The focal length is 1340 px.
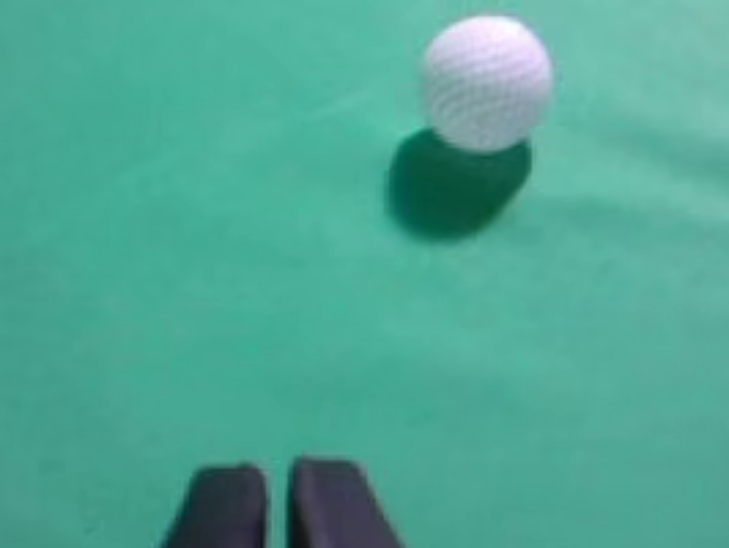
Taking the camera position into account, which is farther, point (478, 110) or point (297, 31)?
point (297, 31)

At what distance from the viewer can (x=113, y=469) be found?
34.9 cm

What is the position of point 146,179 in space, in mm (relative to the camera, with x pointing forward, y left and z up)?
(418, 68, 30)

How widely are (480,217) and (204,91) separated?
0.355 feet

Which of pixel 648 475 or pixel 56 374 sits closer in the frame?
pixel 648 475

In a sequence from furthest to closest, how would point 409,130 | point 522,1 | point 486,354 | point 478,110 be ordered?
1. point 522,1
2. point 409,130
3. point 478,110
4. point 486,354

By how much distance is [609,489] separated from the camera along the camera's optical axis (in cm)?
33.5

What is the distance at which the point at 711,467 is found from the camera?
1.104ft

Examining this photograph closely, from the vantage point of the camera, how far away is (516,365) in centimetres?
36.1

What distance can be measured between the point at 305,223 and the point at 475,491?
10.3 cm

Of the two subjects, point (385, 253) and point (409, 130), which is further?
point (409, 130)

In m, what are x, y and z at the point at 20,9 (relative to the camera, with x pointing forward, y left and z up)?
(0.481, 0.126, 0.097)

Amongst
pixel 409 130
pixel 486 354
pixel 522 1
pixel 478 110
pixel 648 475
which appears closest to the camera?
pixel 648 475

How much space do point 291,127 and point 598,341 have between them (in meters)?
0.12

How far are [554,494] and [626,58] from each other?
0.529ft

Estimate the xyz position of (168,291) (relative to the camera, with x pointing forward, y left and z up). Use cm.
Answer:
(38.7, 5.7, -0.5)

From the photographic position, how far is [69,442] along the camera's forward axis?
0.35m

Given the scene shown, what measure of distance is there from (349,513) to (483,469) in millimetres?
239

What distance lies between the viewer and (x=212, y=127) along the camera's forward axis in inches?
16.97

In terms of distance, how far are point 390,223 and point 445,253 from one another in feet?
0.07

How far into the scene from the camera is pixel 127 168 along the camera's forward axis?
421 millimetres

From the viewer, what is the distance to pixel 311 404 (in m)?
0.36

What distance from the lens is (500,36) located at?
0.39m
